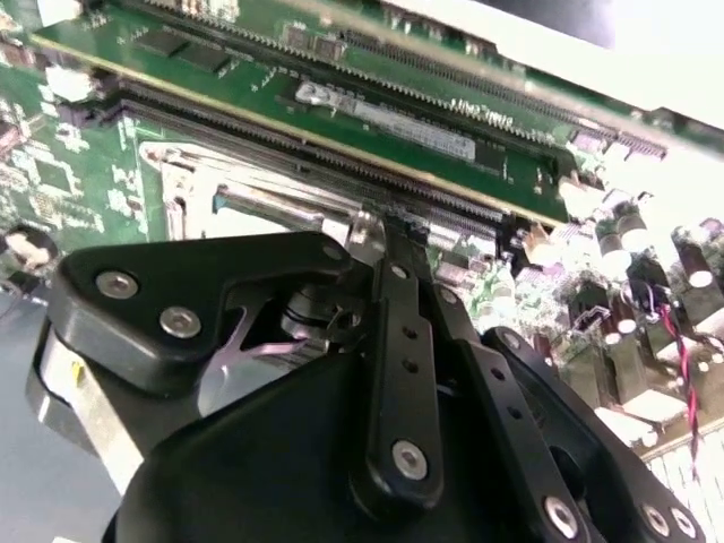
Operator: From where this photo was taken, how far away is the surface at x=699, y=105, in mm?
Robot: Estimated at 49 mm.
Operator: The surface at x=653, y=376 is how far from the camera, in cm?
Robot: It's about 15.6 cm away.
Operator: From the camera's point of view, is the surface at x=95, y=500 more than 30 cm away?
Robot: Nope.
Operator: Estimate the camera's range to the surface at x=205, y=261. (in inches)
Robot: It's roughly 3.5 in from the lens.
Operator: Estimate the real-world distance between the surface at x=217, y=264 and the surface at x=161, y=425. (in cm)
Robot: 3.3 cm or so.
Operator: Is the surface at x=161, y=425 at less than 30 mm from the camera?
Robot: Nope.
